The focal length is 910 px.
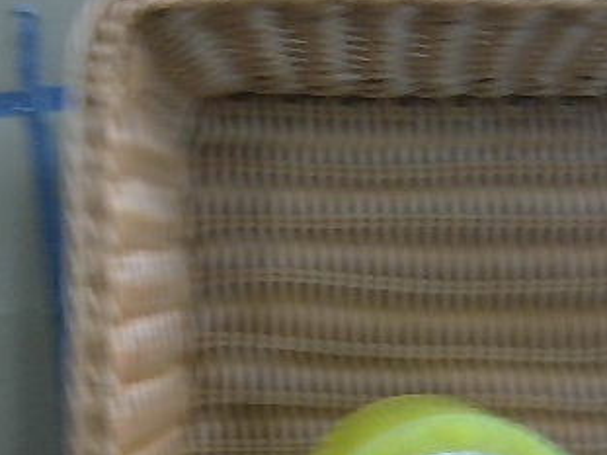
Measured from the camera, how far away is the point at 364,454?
31.4 centimetres

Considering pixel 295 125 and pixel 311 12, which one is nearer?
pixel 311 12

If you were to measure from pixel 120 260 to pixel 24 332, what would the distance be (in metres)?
0.082

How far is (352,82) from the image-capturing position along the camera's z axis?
0.355 metres

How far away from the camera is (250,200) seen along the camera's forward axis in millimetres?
358

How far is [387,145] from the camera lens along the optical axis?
36.5 centimetres

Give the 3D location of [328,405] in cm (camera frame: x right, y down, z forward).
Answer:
(1.0, 6.9, 35.8)

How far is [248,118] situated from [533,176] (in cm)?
11.5

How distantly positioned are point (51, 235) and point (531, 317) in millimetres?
194

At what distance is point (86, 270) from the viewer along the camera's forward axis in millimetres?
293

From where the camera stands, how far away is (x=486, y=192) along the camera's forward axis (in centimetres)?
37.0

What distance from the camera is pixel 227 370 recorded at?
13.92 inches

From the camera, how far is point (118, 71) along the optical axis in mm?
302

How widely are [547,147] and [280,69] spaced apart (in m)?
0.113

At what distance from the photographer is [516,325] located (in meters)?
0.370

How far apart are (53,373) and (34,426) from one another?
23 millimetres

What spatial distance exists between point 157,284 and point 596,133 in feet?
0.606

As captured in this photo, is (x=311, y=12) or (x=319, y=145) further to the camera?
(x=319, y=145)

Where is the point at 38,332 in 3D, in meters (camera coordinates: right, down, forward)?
(-0.107, 0.043, 0.359)

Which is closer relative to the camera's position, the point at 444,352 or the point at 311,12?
the point at 311,12

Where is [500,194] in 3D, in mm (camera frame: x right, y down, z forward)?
(77, -13, 370)
